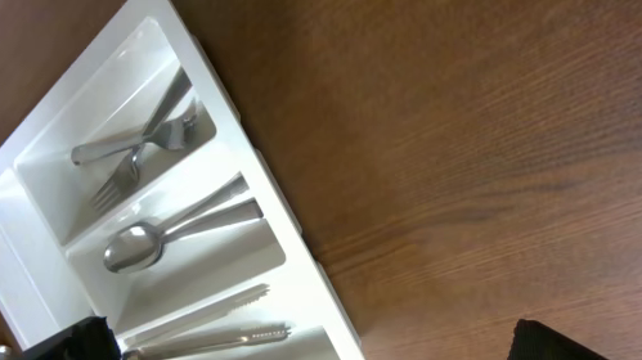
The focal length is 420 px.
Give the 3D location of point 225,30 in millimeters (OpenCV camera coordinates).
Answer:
(-74, -116, 322)

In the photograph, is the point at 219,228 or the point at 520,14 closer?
the point at 520,14

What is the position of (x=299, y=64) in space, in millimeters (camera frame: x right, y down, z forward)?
(-16, -84, 305)

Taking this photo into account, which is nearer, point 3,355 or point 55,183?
point 55,183

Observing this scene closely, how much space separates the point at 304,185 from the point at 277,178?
24mm

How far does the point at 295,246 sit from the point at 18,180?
328 millimetres

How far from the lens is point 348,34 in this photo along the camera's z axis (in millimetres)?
285

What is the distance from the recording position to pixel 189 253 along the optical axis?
1.279ft

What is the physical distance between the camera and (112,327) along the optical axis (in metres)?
0.409

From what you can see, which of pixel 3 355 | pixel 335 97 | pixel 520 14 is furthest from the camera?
pixel 3 355

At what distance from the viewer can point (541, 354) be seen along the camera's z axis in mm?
83

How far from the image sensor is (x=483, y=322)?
11.68 inches

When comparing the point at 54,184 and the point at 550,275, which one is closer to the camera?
the point at 550,275

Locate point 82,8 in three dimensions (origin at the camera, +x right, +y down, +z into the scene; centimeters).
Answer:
(-21.8, -15.7, 37.5)

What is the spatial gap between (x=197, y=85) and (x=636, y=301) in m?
0.311

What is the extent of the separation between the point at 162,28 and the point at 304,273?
0.639ft

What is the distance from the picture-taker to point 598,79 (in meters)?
0.236

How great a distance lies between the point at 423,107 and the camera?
0.278 meters

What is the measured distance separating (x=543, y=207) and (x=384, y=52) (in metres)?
0.142

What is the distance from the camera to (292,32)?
0.987 feet

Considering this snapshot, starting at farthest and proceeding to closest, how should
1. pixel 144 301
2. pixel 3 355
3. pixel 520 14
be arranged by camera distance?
pixel 3 355 > pixel 144 301 > pixel 520 14

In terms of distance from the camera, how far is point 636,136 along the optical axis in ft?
0.774

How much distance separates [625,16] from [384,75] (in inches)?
5.25
